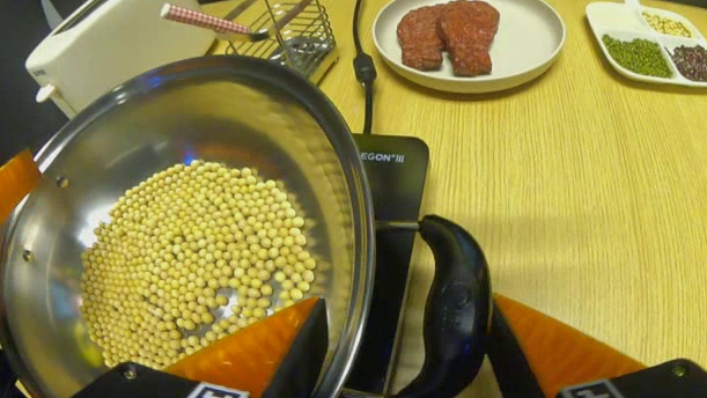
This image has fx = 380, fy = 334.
### Depth reading at the black induction cooktop at pixel column 392, row 176? [mm] A rough figure will do. Leave out the unit.
228

### Which one is closer up, the spot at pixel column 437, row 145 or the spot at pixel column 582, row 318?
spot at pixel column 582, row 318

### What's the straight distance from the wooden table at pixel column 676, row 211 over to the black induction cooktop at pixel column 392, row 176? [mm] A rough figure will do. Leave out the unit.
225

### Does the camera see the wooden table at pixel column 676, row 211 at a greater distance than the spot at pixel column 211, row 16? Write 1 for yes and 0 for no.
0

### how far away is the spot at pixel column 593, row 272 from the camera in this shot
[mm] A rough figure will do. Leave out the unit.
210

### The spot at pixel column 655, row 334 — depth? [mm] A rough figure will do. Leave out the unit.
170

### Depth estimate for the spot at pixel column 166, row 227, please. [mm] A rough figure will do. Leave out the unit.
233

### How far into the scene is the spot at pixel column 616, row 169, counting from the camera? [mm] A rough figure will do. Leave out the unit.
241

